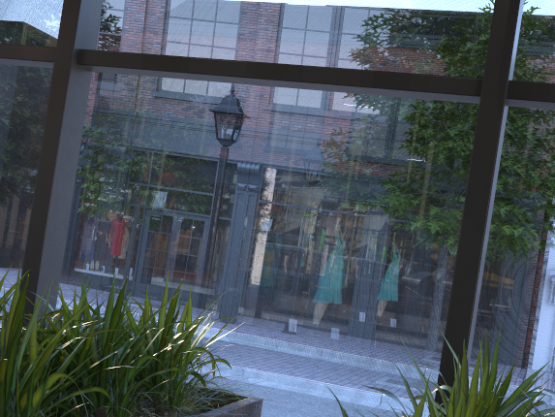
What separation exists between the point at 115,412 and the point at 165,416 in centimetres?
34

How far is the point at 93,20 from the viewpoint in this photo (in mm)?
4363

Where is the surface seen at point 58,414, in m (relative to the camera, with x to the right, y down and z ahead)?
(-0.73, 0.69, 2.82)

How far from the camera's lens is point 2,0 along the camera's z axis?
4.62m

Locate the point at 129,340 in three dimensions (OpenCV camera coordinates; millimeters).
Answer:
(-524, 467, 3003)

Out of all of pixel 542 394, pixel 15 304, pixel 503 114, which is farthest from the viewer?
pixel 503 114

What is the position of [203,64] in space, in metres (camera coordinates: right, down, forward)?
(-0.35, -0.68, 4.05)

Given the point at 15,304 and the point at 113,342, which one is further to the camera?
the point at 113,342

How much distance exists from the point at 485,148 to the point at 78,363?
1887 mm

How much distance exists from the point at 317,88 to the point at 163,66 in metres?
0.75

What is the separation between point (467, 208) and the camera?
11.7 ft

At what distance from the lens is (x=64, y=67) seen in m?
4.23

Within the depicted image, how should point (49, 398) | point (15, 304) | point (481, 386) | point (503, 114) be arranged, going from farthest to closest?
point (503, 114) → point (481, 386) → point (49, 398) → point (15, 304)

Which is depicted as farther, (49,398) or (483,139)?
(483,139)

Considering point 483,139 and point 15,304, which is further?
point 483,139

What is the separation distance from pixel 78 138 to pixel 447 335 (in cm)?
209

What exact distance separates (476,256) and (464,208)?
20 cm

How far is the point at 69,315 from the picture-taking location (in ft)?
8.96

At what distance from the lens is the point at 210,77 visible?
4086 mm

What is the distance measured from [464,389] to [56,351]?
1.22 metres

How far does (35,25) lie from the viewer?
454 cm

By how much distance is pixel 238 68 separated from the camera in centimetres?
400

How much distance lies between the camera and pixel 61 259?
14.3 feet
